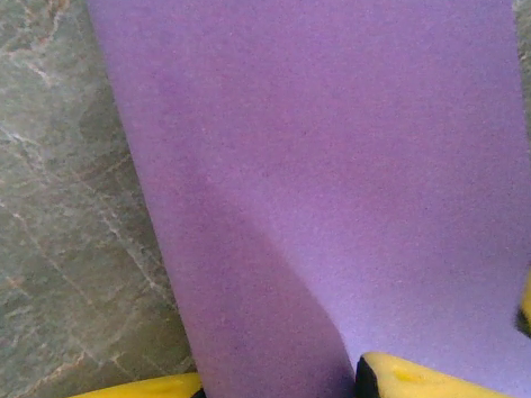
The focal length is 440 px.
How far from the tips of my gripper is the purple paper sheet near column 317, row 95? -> About 59 millimetres.
